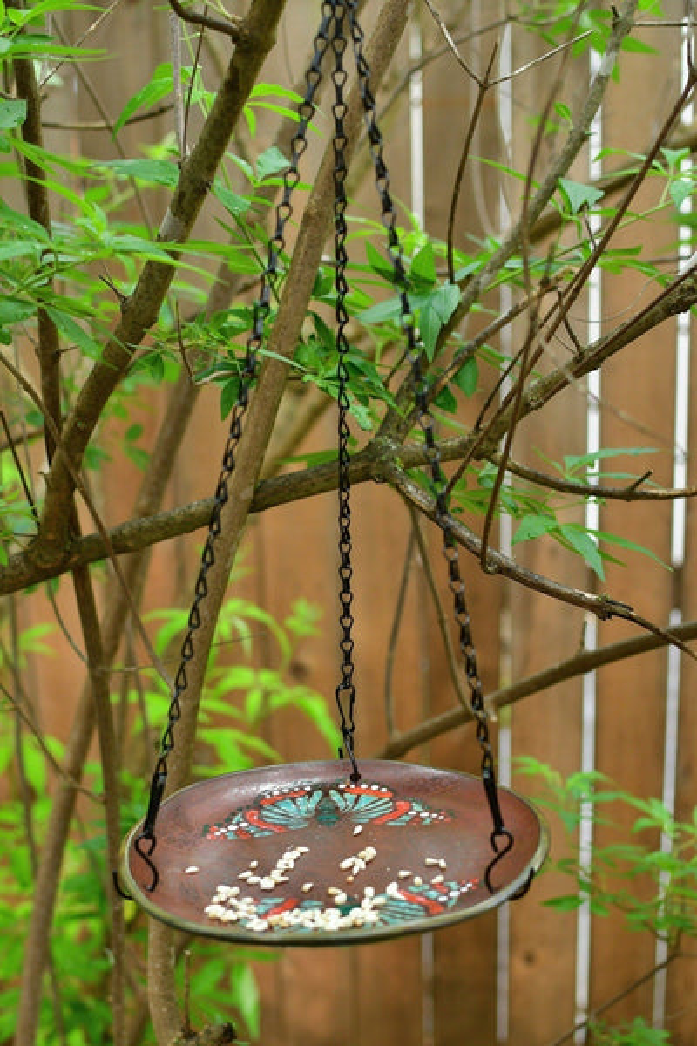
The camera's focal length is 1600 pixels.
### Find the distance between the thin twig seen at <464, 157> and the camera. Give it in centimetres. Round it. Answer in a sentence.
Looking through the camera, the thin twig seen at <464, 157> is about 85 centimetres away.

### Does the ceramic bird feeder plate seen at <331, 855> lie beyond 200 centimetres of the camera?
nope

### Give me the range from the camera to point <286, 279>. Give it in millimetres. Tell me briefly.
Point <286, 279> lies at roughly 951 millimetres from the camera.

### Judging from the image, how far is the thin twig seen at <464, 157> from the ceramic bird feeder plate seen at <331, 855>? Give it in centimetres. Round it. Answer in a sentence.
The thin twig seen at <464, 157> and the ceramic bird feeder plate seen at <331, 855> are 39 centimetres apart.

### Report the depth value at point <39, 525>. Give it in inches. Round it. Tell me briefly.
Point <39, 525> lies at roughly 39 inches from the camera.

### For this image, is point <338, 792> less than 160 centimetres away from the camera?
yep

